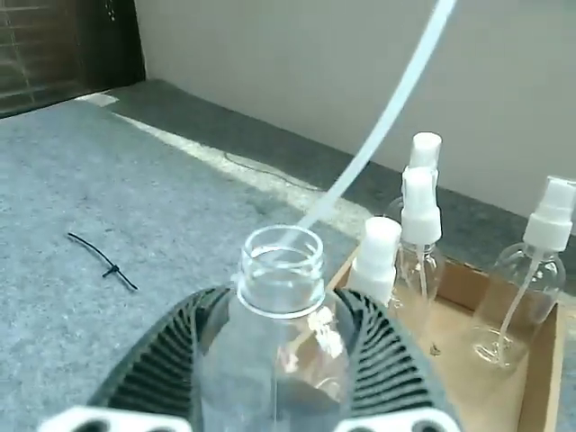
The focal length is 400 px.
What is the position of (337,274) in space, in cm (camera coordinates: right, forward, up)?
(3.0, 30.8, -4.4)

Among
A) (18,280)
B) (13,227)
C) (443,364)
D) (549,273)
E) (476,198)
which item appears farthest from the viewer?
(476,198)

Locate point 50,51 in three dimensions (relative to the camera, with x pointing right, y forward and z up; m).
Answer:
(-0.373, 0.611, 0.248)

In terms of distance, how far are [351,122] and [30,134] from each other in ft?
1.419

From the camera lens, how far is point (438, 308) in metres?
0.336

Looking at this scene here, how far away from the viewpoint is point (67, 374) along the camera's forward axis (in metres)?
0.276

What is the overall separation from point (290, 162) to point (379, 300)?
34.7 cm

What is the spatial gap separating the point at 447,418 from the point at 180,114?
61.5 centimetres

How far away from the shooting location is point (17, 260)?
0.359 metres

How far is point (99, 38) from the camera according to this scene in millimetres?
648

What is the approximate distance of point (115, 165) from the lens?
0.496 metres

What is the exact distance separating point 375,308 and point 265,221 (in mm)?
317

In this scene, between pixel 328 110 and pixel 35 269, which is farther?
pixel 328 110

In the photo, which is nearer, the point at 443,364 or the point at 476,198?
the point at 443,364

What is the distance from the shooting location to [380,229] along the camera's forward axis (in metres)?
0.185

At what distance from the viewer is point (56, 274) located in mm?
348

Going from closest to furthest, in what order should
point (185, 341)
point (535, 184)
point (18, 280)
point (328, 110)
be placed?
1. point (185, 341)
2. point (18, 280)
3. point (535, 184)
4. point (328, 110)

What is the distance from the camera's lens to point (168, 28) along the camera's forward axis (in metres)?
0.648

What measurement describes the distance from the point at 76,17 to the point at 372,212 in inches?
21.12

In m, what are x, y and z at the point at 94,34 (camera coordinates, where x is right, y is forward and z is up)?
(-0.320, 0.640, 0.286)

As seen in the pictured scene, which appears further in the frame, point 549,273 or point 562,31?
point 562,31

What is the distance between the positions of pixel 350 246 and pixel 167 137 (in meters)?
0.315

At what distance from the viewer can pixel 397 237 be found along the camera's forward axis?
0.187 m
